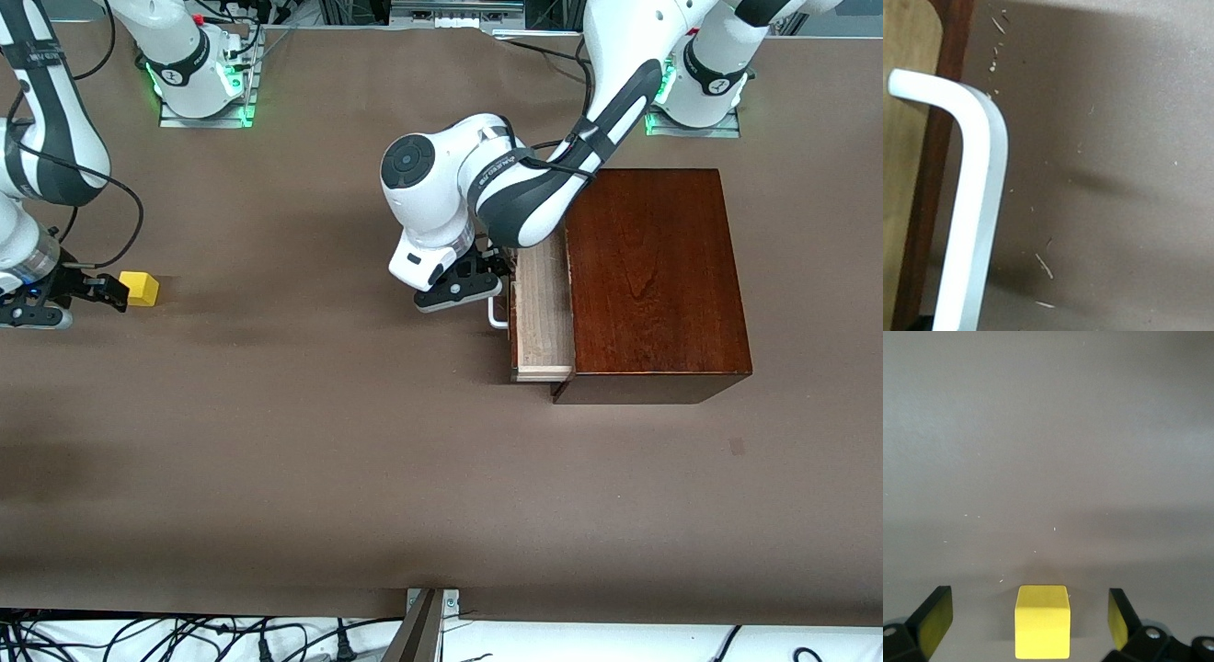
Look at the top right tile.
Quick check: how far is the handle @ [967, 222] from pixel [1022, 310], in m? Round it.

0.17 meters

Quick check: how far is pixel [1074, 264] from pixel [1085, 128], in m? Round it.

0.08 meters

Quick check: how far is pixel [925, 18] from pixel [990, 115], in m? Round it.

0.05 meters

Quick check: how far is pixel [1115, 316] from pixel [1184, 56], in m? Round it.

0.15 meters

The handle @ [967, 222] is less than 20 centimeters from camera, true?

yes

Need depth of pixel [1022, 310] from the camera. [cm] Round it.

29 centimeters

